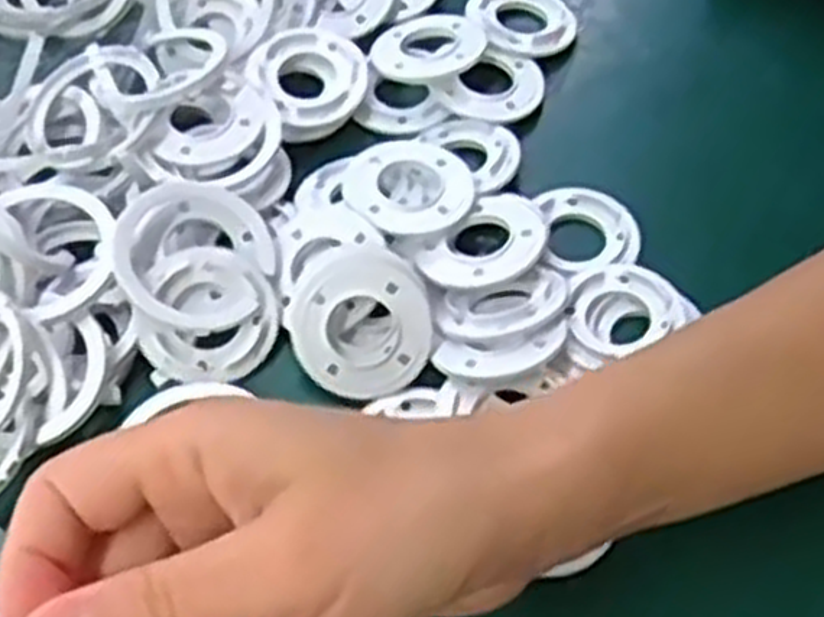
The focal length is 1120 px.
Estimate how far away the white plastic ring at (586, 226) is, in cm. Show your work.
Endpoints: (531, 199), (638, 260)
Real size ≈ 4.4 cm
Size in pixels = √((638 − 531)² + (260 − 199)²) = 123 px
Depth = focal length × real size ÷ size in pixels = 1120 × 4.4 ÷ 123 = 40.1 cm
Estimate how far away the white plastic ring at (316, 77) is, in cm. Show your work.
Endpoints: (248, 72), (369, 72)
Real size ≈ 4.5 cm
Size in pixels = 369 − 248 = 121 px
Depth = focal length × real size ÷ size in pixels = 1120 × 4.5 ÷ 121 = 41.7 cm
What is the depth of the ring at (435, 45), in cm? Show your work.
Endpoints: (371, 66), (485, 32)
Real size ≈ 4.6 cm
Size in pixels = √((485 − 371)² + (66 − 32)²) = 119 px
Depth = focal length × real size ÷ size in pixels = 1120 × 4.6 ÷ 119 = 43.3 cm
